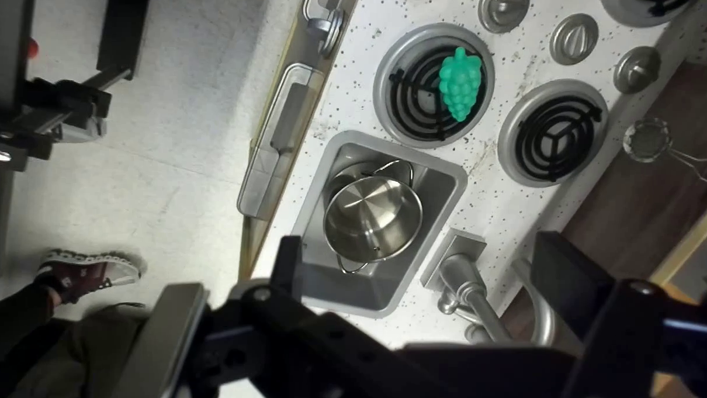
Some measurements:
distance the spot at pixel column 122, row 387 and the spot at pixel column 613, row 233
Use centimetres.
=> It's about 57.1 centimetres.
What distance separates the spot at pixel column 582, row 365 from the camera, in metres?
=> It's 0.093 metres away.
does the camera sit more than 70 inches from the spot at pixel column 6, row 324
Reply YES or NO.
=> NO
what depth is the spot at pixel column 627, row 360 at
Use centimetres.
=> Looks like 8.6 centimetres.
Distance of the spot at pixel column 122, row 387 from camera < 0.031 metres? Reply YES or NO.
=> NO
